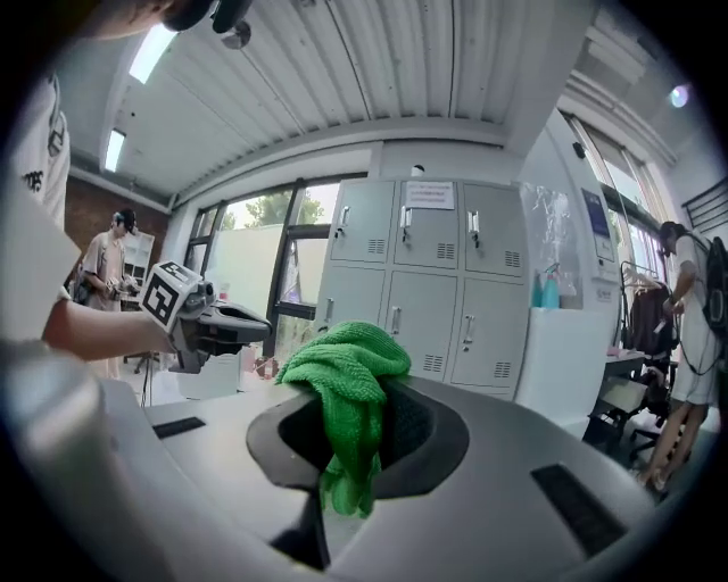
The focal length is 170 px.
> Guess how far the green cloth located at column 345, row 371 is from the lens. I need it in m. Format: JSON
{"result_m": 0.080}
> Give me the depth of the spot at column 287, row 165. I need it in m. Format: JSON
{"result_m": 1.551}
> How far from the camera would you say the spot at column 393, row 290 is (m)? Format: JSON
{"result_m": 0.693}
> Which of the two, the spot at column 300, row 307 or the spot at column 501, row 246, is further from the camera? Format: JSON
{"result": "spot at column 300, row 307"}
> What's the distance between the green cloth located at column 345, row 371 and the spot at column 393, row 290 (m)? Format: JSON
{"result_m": 0.626}
